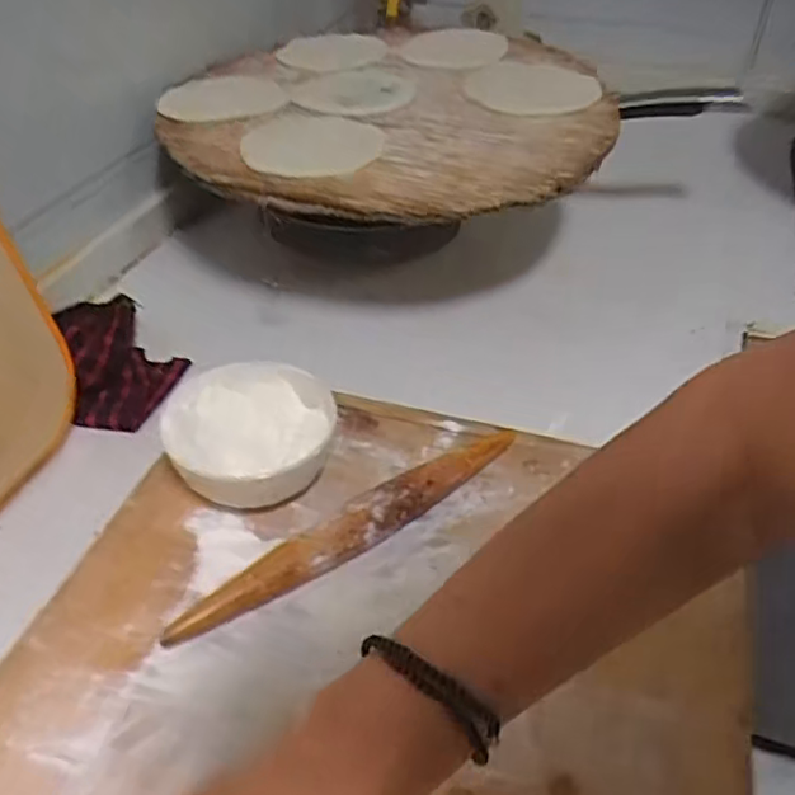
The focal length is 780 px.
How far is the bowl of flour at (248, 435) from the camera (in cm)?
52.2
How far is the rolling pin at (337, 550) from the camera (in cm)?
48.2
